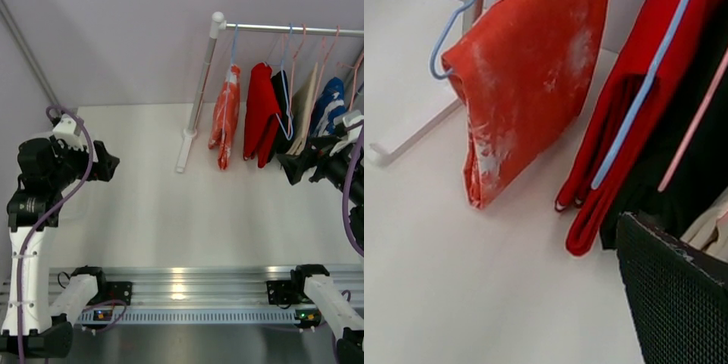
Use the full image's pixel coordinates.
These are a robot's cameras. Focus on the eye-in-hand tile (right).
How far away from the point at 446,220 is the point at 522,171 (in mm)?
119

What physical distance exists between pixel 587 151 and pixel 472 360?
0.249 m

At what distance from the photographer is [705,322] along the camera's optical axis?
0.323ft

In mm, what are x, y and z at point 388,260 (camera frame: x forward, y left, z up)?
(550, 186, -93)

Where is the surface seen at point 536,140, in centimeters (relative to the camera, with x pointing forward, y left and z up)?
(57.1, 1.2, 5.0)

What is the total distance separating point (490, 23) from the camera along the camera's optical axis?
1.319ft

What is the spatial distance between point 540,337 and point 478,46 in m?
0.313

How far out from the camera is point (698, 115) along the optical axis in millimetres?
343

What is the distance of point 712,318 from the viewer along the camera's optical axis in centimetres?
9.6

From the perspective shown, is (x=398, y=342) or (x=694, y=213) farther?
(x=398, y=342)

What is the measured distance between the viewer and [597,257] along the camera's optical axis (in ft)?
1.897

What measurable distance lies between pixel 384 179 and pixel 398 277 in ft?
0.456

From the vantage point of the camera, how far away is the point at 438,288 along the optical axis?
21.20 inches

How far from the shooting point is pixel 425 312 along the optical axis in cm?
52.3

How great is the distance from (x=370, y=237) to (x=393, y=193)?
66 millimetres

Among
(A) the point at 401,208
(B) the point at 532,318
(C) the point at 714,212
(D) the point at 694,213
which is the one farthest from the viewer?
(A) the point at 401,208

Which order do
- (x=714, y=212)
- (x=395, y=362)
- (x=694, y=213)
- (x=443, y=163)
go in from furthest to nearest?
(x=443, y=163) → (x=395, y=362) → (x=694, y=213) → (x=714, y=212)

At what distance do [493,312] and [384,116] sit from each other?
12.68 inches

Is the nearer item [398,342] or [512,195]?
[398,342]

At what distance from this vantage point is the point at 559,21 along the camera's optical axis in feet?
1.524

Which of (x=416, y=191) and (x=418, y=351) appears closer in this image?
(x=418, y=351)

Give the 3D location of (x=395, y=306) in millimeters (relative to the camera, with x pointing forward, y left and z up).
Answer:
(523, 168, -140)

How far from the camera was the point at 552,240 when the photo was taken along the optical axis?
1.916 feet
